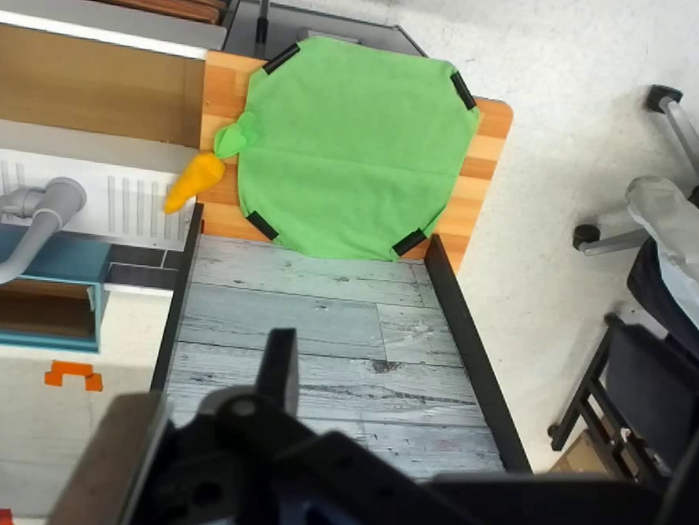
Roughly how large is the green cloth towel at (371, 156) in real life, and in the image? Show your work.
True span: about 31.4 cm
Edge pixels: (224, 128), (458, 174)
Apparent span = sqrt((458 - 224)^2 + (174 - 128)^2) = 238 px
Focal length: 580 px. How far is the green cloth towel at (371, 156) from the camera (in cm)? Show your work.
Depth = focal length * true span / apparent span = 580 * 31.4 / 238 = 76.5 cm
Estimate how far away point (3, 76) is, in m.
0.764
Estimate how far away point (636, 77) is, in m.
1.287
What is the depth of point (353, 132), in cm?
74.8
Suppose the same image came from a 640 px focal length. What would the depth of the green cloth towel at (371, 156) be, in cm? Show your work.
Depth = focal length * true span / apparent span = 640 * 31.4 / 238 = 84.4 cm
